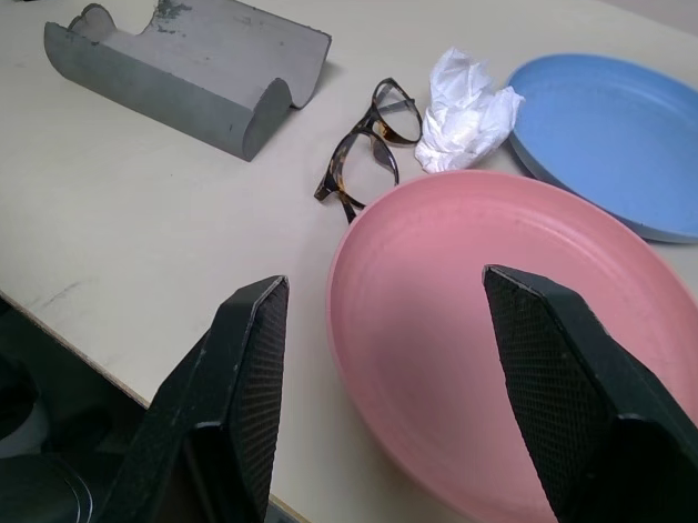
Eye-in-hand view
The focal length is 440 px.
what depth is the spot at x=428, y=381 at
Measure in millimetres.
Answer: 213
camera to the spot at x=584, y=385 distance pls
Measure in millimetres.
Answer: 63
Estimate depth: the spot at x=378, y=220. Measure in millimetres.
Answer: 242
The spot at x=97, y=116 and the spot at x=545, y=411: which of them is farther from the lens?
Answer: spot at x=97, y=116
